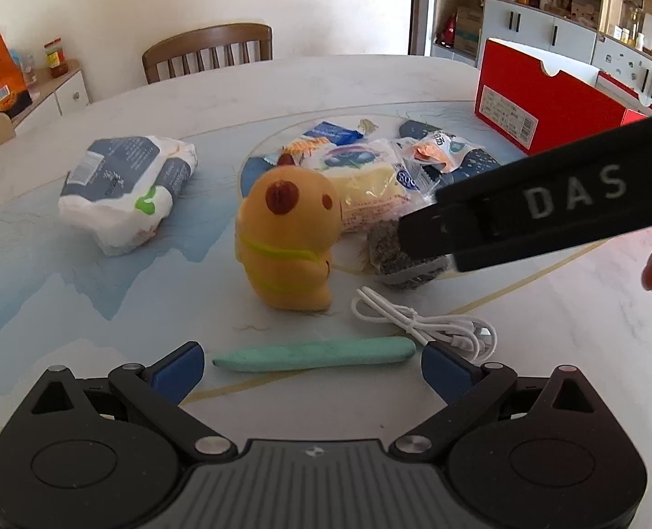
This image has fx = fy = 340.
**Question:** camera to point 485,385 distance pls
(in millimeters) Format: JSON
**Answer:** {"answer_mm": 84}

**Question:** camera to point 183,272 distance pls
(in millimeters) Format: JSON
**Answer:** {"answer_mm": 200}

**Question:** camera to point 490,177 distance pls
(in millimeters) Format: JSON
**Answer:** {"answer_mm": 74}

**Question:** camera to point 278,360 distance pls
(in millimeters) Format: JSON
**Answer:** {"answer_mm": 152}

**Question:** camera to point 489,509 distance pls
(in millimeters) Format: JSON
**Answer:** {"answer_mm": 39}

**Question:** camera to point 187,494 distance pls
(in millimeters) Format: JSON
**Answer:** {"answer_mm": 43}

